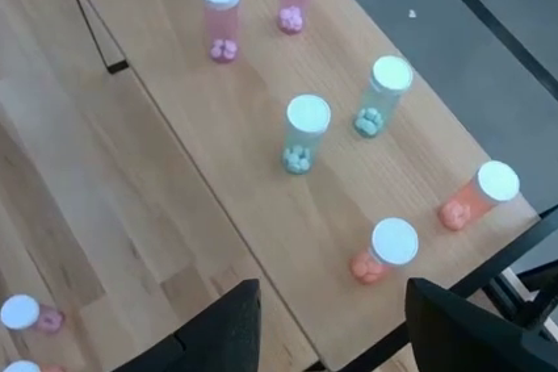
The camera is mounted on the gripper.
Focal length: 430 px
**Which half, bottom or top, does the white cap at (x=394, y=241) occupy after the frame is given a three-quarter turn clockwise?**
top

**If the pink bottle at (x=491, y=188) is tapped gently on its right side as the camera sees it, so it shifts a bit, are the white cap at (x=394, y=241) and the pink bottle at (x=491, y=188) further apart or closer together afterwards?**
closer together

**Suppose the pink bottle at (x=491, y=188) gets nudged to the left in the picture; would it end up more centred?**
yes

